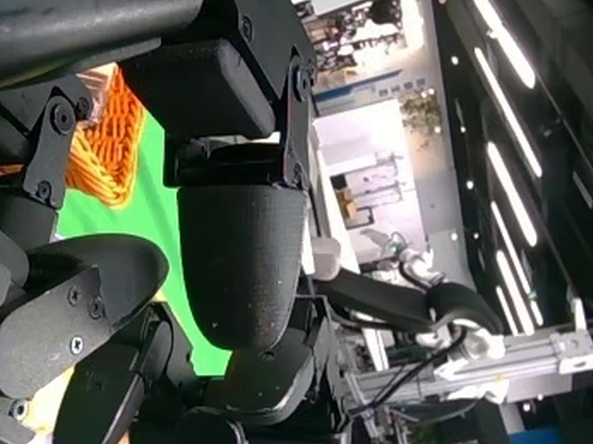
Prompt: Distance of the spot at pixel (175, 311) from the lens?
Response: Depth: 68.5 cm.

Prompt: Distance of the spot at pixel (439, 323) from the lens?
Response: Depth: 214.0 cm.

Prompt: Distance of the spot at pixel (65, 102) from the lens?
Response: Depth: 14.8 cm.

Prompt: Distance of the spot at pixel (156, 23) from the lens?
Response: Depth: 8.9 cm.

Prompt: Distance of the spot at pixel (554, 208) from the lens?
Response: Depth: 622.7 cm.

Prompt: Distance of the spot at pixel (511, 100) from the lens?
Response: Depth: 588.0 cm.

